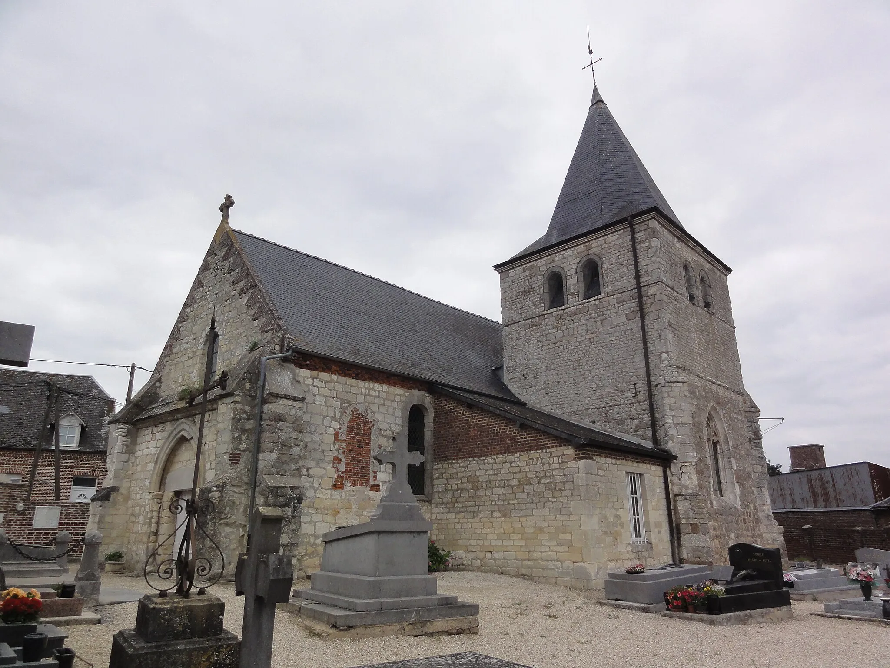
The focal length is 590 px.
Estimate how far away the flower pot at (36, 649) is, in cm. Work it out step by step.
Edge pixels: (34, 632), (34, 662)
Real size ~ 22.0 cm
Size in the image = 662 - 632 = 30 px
Depth = focal length * real size / size in the image = 590 * 22.0 / 30 = 432.7 cm
